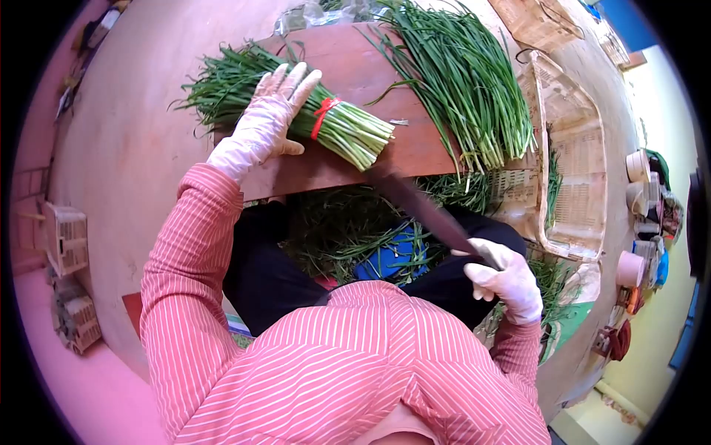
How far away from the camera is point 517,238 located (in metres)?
0.34

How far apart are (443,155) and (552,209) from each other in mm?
803

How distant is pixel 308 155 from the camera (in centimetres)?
40.7

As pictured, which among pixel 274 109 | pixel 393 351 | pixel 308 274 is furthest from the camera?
pixel 308 274

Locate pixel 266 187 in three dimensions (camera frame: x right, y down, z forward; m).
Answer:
(-0.181, -0.075, 0.418)

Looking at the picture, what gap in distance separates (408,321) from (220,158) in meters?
0.29

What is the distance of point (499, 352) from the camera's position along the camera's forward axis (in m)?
0.28

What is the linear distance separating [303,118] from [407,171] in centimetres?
22.1

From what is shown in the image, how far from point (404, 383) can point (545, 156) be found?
24.60 inches

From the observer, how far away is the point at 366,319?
0.24m

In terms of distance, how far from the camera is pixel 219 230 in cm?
26.1

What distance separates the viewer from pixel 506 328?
281 millimetres

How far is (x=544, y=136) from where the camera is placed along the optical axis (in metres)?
0.43

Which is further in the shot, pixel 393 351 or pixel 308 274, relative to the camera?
pixel 308 274

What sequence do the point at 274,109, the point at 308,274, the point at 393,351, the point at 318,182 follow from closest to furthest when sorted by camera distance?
the point at 393,351 → the point at 274,109 → the point at 318,182 → the point at 308,274

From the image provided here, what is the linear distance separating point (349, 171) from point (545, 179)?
0.50 metres

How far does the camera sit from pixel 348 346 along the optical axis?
0.20m

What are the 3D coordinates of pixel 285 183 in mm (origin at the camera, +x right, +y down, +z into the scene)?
(-141, -81, 417)

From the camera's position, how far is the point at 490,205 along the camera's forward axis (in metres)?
0.76

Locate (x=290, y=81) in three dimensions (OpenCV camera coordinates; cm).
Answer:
(-10.1, -21.5, 27.8)

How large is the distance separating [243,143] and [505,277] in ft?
1.25
